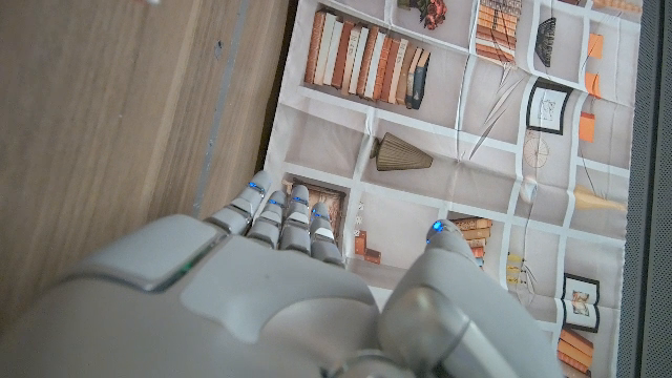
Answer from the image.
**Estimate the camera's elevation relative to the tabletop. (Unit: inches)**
About 4.3in

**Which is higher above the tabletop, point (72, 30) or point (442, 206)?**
Point (442, 206)

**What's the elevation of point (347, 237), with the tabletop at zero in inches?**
About 8.2in

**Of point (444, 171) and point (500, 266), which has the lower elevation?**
Point (444, 171)

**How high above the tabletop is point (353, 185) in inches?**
About 7.8in

